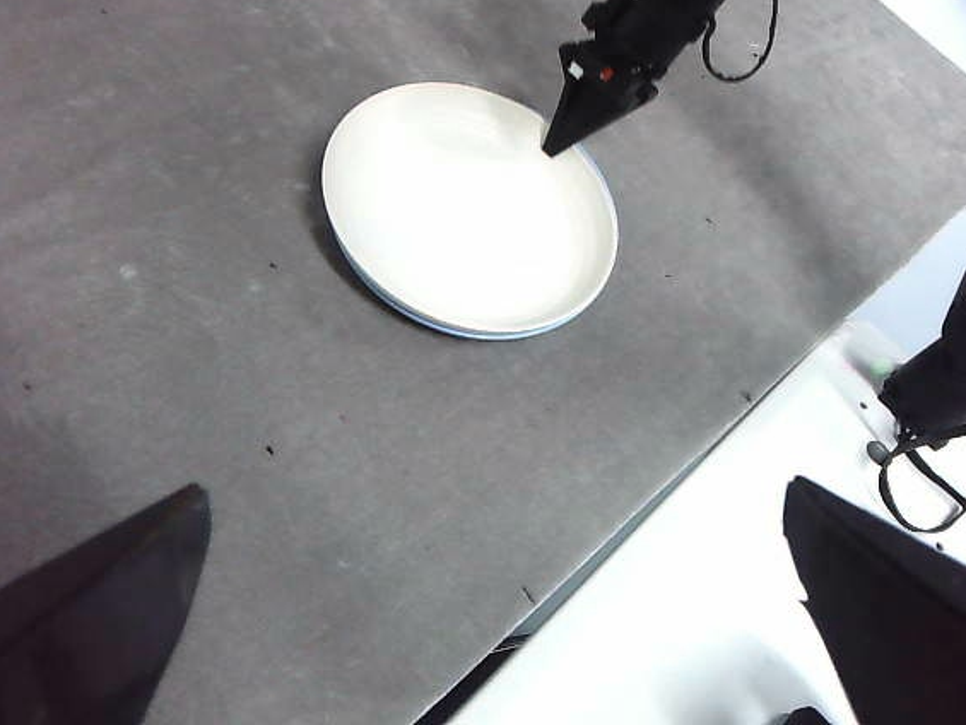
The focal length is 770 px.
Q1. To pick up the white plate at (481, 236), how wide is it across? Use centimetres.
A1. Just about 21 centimetres.

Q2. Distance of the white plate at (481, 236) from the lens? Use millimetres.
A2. 533 millimetres.

